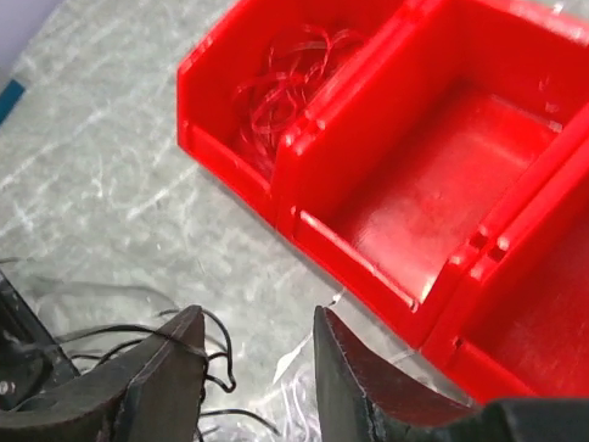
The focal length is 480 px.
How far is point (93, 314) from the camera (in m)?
0.394
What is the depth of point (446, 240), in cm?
30.3
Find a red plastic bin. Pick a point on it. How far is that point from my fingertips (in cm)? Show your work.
Where the fingertips would meet: at (259, 319), depth ≈ 14.9 cm
Red plastic bin: at (414, 163), depth ≈ 32.8 cm
Forward = object depth − fingertip depth = 32.8 − 14.9 = 17.9 cm
Right of the fingertips ≈ 10.0 cm
Down from the fingertips ≈ -8.4 cm
Distance = √(forward² + right² + down²) = √(17.9² + 10.0² + (-8.4)²) = 22.2 cm
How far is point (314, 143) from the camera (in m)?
0.277
